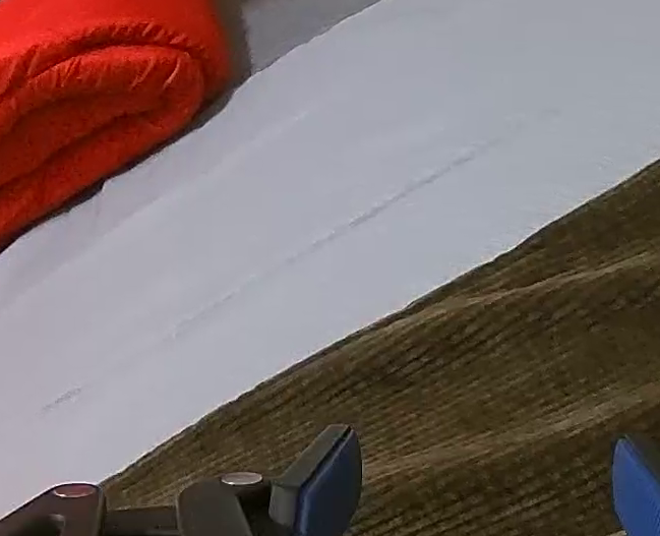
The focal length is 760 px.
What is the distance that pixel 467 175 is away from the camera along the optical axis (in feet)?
1.79

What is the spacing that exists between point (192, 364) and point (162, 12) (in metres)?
0.47

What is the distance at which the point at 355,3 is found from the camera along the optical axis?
2.916 ft

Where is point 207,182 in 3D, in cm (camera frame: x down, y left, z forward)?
(-8.5, 12.5, 76.4)

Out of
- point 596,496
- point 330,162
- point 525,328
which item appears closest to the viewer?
point 596,496

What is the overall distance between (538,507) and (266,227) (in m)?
0.38

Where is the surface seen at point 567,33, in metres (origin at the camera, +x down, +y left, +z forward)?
(-0.201, -0.196, 0.602)

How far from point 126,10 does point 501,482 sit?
71.7cm

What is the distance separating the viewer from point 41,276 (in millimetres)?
851

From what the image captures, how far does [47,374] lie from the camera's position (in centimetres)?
69.9

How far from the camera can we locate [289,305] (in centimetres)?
55.9

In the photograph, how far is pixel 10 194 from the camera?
921mm

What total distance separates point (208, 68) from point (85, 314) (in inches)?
13.34

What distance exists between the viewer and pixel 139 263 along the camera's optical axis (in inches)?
28.86

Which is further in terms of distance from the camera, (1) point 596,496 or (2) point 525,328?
(2) point 525,328

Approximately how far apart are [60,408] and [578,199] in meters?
0.47

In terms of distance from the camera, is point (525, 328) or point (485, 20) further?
point (485, 20)

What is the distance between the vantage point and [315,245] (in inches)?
23.37

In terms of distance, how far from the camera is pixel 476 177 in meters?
0.54

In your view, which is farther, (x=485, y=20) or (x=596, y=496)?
(x=485, y=20)

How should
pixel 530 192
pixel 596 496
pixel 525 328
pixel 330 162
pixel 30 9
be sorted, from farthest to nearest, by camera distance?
pixel 30 9 → pixel 330 162 → pixel 530 192 → pixel 525 328 → pixel 596 496

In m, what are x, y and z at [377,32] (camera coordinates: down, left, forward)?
(-0.254, -0.046, 0.797)

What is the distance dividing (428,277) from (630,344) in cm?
16.4
